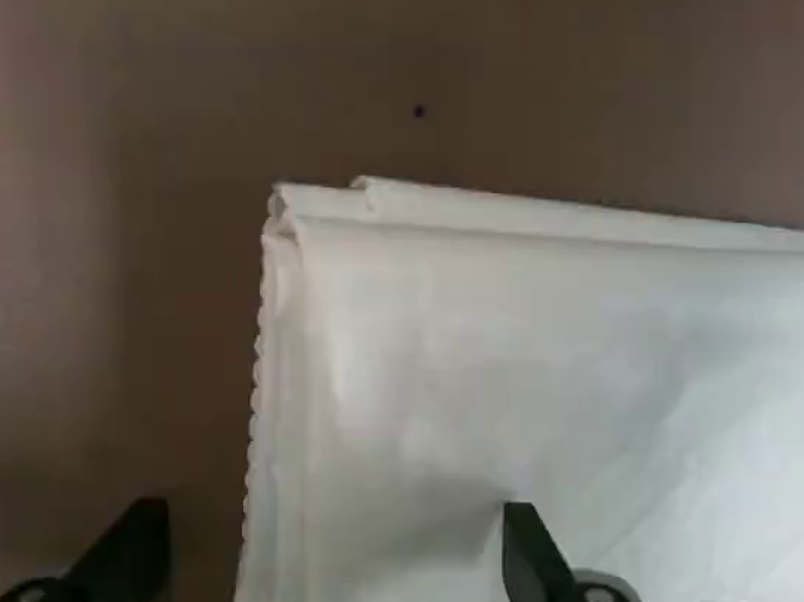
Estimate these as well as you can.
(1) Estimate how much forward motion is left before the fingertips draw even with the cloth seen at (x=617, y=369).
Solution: 0.9 centimetres
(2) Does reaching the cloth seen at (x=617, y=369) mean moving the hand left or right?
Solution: right
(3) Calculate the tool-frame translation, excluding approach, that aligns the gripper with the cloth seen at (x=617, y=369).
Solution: right by 7.7 centimetres and up by 3.8 centimetres
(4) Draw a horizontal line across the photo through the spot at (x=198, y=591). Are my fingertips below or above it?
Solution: above
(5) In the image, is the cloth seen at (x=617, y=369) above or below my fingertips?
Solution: above
